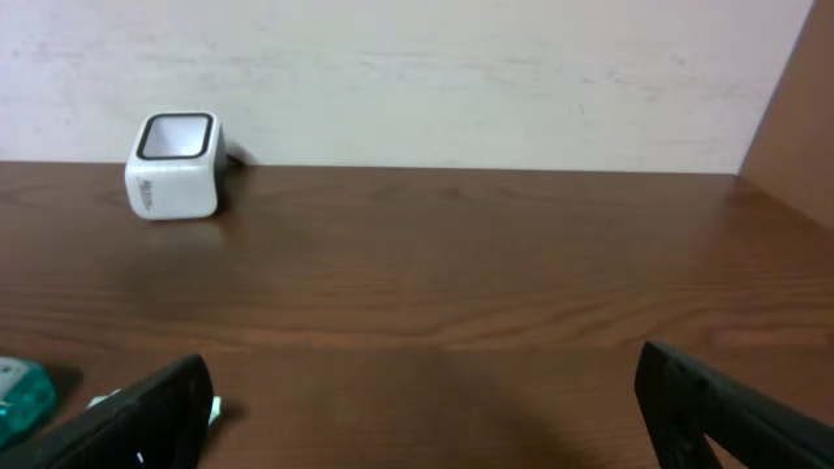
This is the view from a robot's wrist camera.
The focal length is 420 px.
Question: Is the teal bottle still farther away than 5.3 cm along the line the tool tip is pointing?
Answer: Yes

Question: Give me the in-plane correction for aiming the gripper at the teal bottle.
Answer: Left by 22 cm, then down by 11 cm

